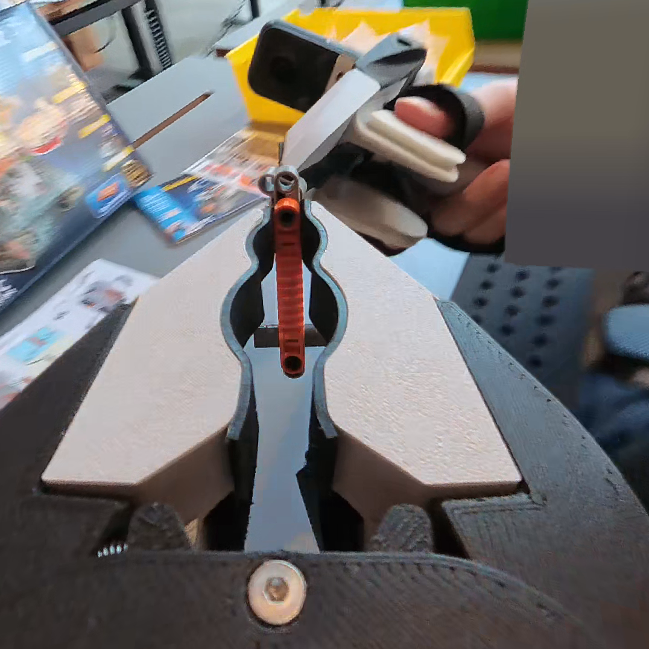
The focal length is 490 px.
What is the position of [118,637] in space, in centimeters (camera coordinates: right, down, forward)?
(-2.0, 2.9, 5.1)

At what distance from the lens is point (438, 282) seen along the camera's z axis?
1.466 feet

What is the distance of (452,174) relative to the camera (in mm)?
183

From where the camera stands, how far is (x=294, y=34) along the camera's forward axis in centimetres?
25.5

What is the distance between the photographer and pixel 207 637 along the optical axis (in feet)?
0.169

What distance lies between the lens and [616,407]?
46.6 cm

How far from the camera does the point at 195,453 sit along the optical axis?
70 mm

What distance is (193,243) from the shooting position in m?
0.511

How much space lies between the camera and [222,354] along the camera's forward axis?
3.34 inches

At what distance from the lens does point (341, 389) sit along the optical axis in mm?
80

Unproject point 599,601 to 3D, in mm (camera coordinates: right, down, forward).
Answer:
(29, 29, 60)

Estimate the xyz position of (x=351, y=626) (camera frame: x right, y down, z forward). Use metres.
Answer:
(0.002, 0.029, 0.053)
